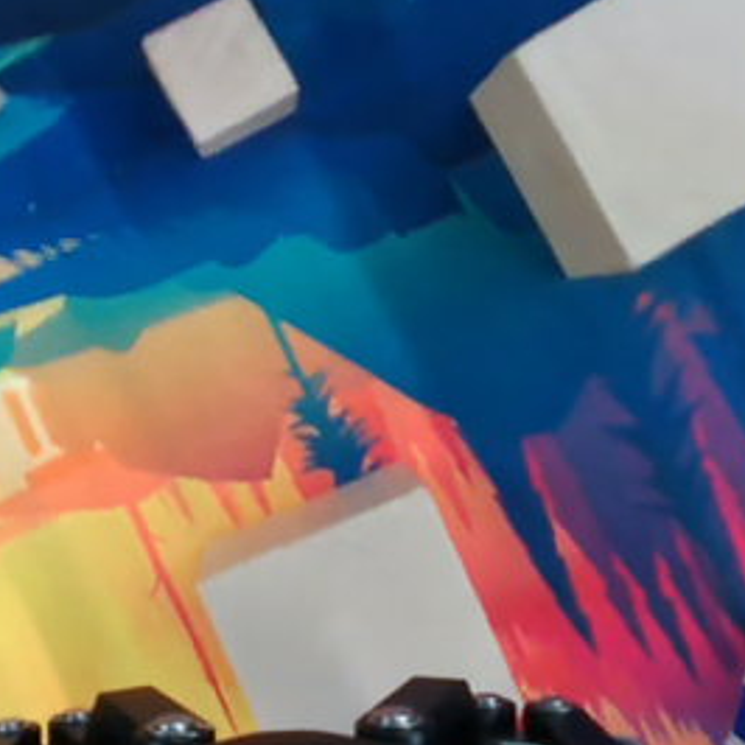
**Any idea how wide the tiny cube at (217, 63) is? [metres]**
Something like 0.030 m.

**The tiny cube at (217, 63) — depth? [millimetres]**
That's 319 mm.

